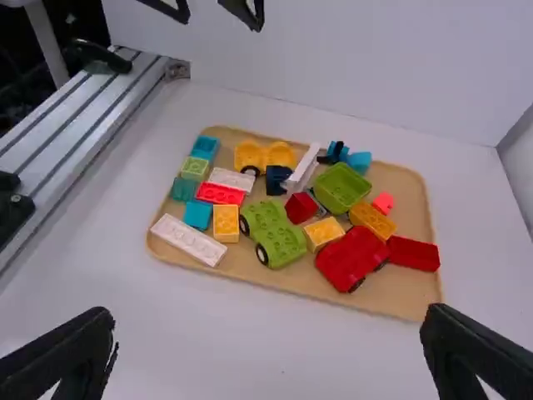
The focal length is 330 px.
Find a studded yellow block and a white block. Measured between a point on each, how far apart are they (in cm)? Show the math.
Studded yellow block: pixel (225, 212), depth ~ 43.2 cm
White block: pixel (202, 247), depth ~ 40.5 cm
Difference in the image plane ~ 4.9 cm
Depth difference = 43.2 - 40.5 = 2.7 cm
Straight-line distance = sqrt(difference in the image plane**2 + depth difference**2) = sqrt(4.9**2 + 2.7**2) = 5.6 cm
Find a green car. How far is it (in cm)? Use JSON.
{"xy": [263, 221], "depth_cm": 42.8}
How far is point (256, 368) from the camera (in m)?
0.338
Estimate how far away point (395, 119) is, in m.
0.642
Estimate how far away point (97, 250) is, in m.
0.401
